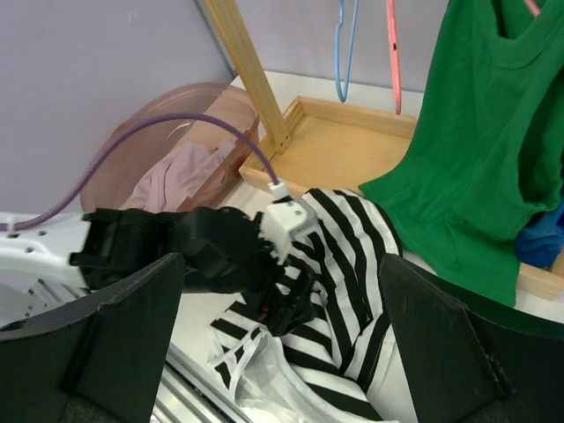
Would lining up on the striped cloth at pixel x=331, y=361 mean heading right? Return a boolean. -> True
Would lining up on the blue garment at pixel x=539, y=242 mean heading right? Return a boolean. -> True
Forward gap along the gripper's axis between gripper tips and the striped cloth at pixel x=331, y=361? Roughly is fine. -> ~7 centimeters.
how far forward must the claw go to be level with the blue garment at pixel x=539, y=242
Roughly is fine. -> ~17 centimeters.
